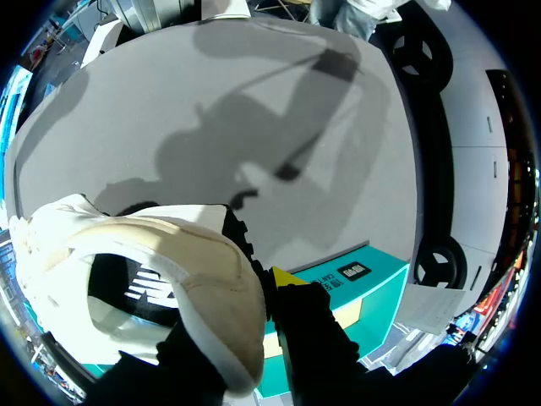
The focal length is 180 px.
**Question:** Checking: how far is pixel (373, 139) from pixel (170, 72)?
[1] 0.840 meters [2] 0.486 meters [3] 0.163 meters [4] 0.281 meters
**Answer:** [2] 0.486 meters

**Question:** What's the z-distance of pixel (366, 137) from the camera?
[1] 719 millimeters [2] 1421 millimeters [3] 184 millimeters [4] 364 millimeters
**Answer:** [4] 364 millimeters

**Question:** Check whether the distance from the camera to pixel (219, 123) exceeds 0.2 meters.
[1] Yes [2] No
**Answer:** [1] Yes

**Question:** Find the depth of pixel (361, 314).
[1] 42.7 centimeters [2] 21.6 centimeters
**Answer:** [1] 42.7 centimeters

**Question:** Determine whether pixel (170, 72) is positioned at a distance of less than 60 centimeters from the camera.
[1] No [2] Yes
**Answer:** [2] Yes

